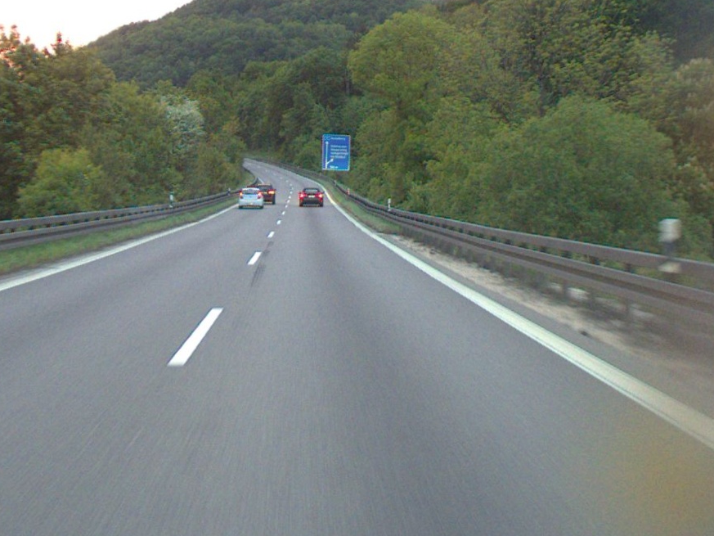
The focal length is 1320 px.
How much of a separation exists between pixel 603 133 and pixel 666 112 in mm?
8302

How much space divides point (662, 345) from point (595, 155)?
47.5 metres

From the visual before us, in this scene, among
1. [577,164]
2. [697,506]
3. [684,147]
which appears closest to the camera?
[697,506]

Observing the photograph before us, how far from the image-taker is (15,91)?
229 feet

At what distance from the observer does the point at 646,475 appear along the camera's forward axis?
775 centimetres

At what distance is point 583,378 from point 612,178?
51984 millimetres

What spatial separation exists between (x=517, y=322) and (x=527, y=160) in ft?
151

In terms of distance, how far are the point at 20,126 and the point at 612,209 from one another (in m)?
30.9

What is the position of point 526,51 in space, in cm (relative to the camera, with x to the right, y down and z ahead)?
(1016, -1234, 7901)

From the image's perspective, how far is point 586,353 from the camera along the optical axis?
1366 cm

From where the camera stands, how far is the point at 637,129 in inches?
2460

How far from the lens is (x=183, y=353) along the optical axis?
1305cm

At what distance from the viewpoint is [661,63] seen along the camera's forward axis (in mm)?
73503

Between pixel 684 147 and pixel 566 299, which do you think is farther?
pixel 684 147

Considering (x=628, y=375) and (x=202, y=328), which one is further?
(x=202, y=328)

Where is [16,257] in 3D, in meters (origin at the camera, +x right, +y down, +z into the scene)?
(-6.82, -0.20, 26.34)

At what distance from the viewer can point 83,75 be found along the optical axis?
73.5 meters

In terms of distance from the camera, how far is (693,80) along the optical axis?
66516 millimetres

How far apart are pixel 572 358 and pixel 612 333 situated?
2.81 meters

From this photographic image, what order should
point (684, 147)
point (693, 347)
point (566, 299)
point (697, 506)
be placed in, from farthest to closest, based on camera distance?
point (684, 147)
point (566, 299)
point (693, 347)
point (697, 506)

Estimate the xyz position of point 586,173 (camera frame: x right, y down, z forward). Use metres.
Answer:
(10.77, -4.22, 62.18)

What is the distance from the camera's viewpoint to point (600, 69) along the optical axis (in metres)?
72.8

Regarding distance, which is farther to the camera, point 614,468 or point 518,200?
point 518,200
